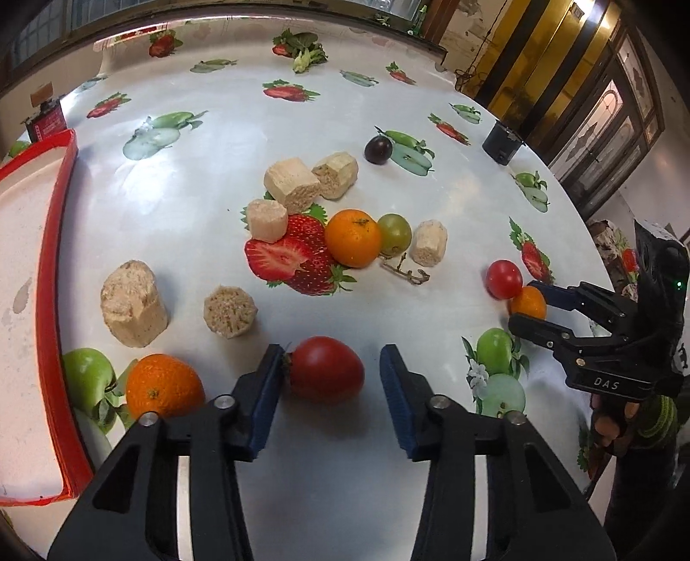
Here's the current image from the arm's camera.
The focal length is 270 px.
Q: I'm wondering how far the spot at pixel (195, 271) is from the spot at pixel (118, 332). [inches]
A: I get 2.3 inches.
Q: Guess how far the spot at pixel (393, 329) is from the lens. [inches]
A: About 6.0 inches from the camera.
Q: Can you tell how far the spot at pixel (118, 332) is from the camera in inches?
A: Its depth is about 3.7 inches.
